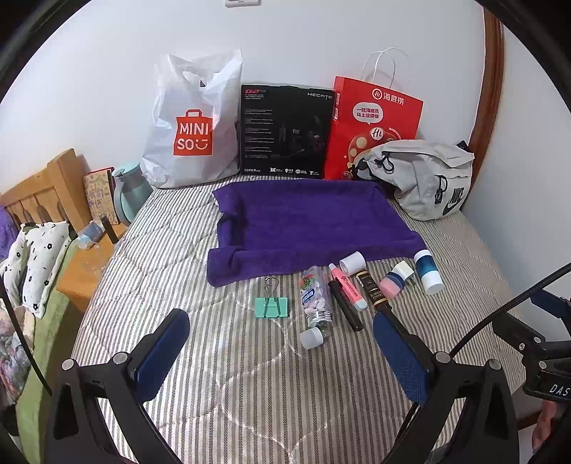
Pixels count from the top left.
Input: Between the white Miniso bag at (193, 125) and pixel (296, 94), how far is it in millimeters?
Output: I'd say 229 mm.
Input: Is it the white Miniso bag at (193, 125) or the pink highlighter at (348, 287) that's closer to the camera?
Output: The pink highlighter, I think.
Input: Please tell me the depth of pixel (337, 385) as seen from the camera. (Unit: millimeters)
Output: I'd estimate 209 mm.
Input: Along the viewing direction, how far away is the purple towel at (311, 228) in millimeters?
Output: 393 mm, roughly.
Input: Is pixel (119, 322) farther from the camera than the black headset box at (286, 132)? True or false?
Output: False
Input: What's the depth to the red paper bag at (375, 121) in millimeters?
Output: I'd estimate 410 mm.
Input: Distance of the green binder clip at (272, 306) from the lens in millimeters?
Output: It's roughly 273 mm from the lens.
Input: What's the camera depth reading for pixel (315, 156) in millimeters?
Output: 499 mm or so.
